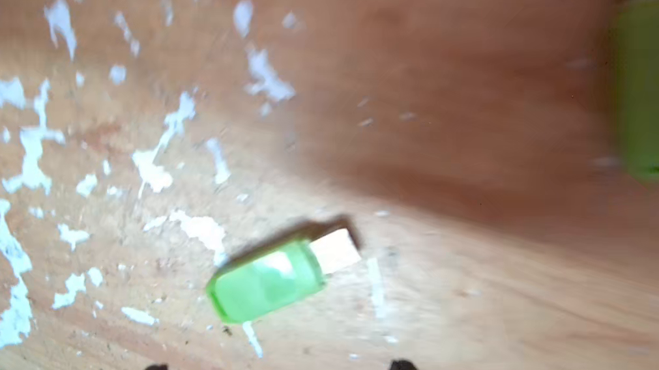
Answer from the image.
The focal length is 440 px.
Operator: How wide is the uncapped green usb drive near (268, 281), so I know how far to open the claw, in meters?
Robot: 0.019 m.
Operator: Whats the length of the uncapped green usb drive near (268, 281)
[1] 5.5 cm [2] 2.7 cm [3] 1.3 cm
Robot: 1
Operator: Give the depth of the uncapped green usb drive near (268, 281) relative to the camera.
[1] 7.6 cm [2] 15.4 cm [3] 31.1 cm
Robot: 2
